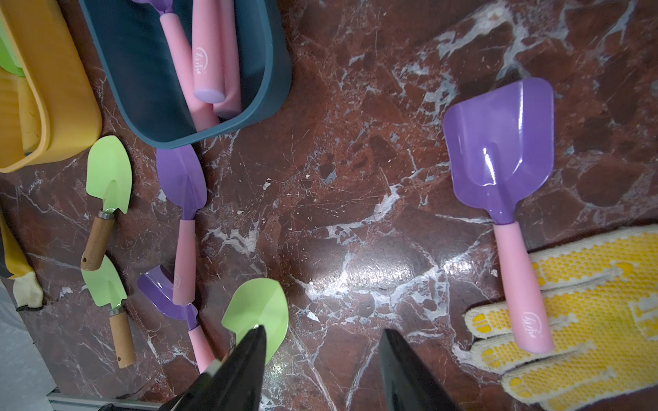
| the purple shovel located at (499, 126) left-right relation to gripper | right |
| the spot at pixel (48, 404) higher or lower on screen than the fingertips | lower |
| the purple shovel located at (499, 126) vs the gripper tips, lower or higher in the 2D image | higher |
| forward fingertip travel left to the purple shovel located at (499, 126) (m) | 0.123 |
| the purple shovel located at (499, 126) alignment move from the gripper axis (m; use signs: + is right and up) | [0.135, 0.060] |
